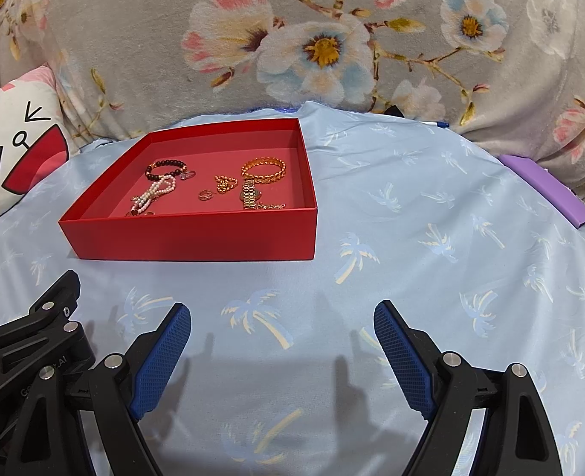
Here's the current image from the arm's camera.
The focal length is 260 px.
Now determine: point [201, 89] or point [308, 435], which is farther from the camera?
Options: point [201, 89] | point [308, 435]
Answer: point [201, 89]
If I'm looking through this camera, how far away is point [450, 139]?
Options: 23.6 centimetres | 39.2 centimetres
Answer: 39.2 centimetres
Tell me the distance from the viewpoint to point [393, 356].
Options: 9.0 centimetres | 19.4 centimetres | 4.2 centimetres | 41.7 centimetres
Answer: 9.0 centimetres
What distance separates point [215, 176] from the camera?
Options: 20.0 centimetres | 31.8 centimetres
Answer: 31.8 centimetres
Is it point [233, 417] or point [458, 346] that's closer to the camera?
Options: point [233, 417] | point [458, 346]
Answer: point [233, 417]
